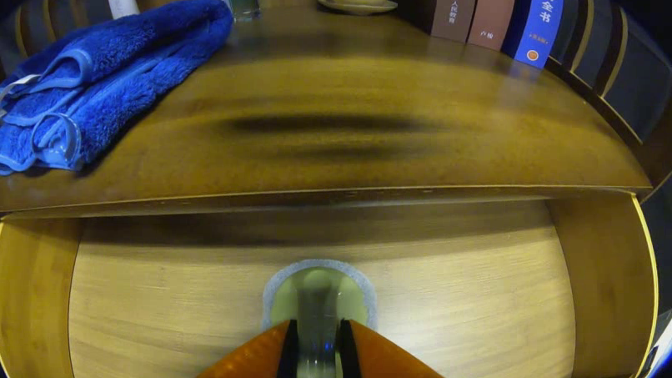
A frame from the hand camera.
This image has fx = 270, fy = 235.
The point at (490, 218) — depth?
213 millimetres
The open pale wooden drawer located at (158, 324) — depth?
151 millimetres
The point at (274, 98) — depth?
118 millimetres
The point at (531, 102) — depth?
134 millimetres
